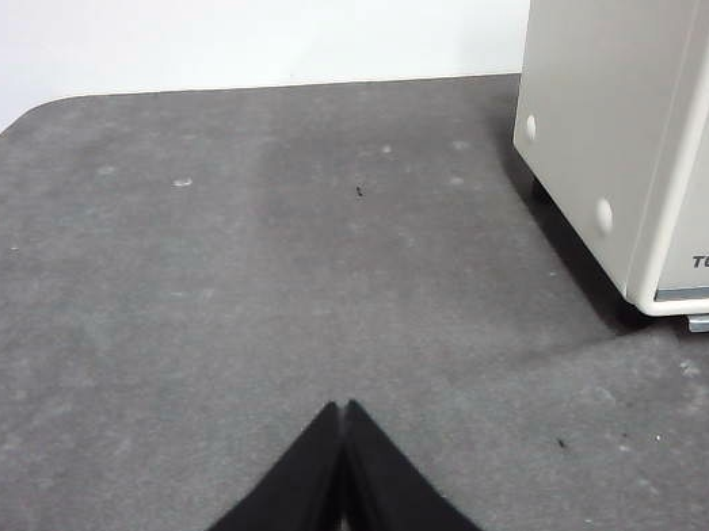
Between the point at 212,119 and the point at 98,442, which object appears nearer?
the point at 98,442

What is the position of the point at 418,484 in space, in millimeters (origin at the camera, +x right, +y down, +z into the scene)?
(9, 31, 86)

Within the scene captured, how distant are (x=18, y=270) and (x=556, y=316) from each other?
1.087 feet

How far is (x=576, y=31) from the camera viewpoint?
1.101 feet

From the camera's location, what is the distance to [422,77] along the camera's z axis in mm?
712

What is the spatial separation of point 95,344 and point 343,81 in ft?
1.550

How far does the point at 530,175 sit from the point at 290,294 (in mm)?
234

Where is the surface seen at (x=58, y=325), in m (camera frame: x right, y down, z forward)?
(-0.165, 0.034, 0.343)

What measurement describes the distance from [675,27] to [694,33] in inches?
0.50

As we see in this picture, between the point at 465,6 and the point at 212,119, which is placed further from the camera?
the point at 465,6

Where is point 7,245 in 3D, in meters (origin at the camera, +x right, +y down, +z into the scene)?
(-0.238, -0.013, 0.420)

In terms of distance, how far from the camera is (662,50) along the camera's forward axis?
0.252 m

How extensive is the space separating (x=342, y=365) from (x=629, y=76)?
7.44 inches

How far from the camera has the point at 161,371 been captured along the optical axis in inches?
12.16

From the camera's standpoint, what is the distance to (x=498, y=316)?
33.8 centimetres

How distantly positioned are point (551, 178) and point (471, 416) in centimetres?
17.8

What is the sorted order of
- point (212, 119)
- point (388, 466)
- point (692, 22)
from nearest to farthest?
point (388, 466), point (692, 22), point (212, 119)

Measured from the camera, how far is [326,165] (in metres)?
0.516

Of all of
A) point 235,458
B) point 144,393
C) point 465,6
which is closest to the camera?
point 235,458

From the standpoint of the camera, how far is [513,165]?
503 millimetres

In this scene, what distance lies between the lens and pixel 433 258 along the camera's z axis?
0.390 metres

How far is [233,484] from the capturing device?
0.251 meters

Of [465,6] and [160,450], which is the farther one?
[465,6]
